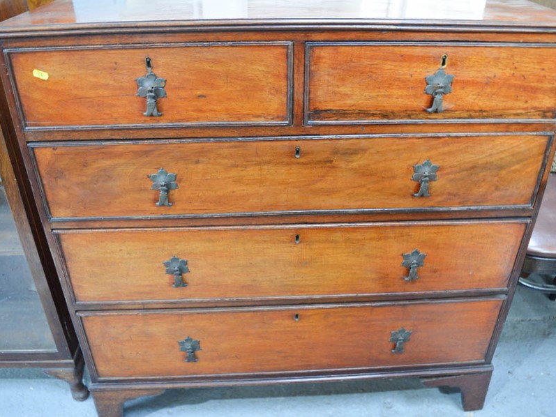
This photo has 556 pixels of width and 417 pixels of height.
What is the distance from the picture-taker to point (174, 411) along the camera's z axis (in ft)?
5.26

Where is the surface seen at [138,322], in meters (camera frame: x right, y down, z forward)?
(-0.42, 0.34, 1.35)

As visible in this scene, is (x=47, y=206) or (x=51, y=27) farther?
(x=47, y=206)

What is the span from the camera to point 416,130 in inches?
43.7

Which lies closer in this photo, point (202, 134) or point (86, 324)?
point (202, 134)

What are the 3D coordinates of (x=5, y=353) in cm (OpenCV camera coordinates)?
(-93, 50, 153)

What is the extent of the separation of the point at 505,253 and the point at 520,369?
0.73m

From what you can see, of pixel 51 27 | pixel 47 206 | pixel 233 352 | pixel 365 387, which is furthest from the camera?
pixel 365 387

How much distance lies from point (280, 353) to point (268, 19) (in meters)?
1.00

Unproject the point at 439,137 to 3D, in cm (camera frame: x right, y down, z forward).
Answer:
(40, -18, 113)

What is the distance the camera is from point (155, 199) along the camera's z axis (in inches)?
45.5

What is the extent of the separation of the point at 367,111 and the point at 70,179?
2.47ft

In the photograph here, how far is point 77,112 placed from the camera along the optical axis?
3.43ft

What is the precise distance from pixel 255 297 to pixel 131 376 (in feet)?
1.69

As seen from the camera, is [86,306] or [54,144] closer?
[54,144]

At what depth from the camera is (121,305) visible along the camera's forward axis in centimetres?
131

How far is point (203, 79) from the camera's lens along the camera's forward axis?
102 centimetres

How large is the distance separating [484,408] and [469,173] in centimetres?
94

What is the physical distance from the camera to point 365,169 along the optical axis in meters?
1.15

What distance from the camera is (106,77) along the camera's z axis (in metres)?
1.01

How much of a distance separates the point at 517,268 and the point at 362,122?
67cm

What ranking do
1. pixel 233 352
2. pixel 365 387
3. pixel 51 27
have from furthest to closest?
pixel 365 387 > pixel 233 352 > pixel 51 27

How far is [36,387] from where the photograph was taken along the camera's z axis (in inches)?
66.3
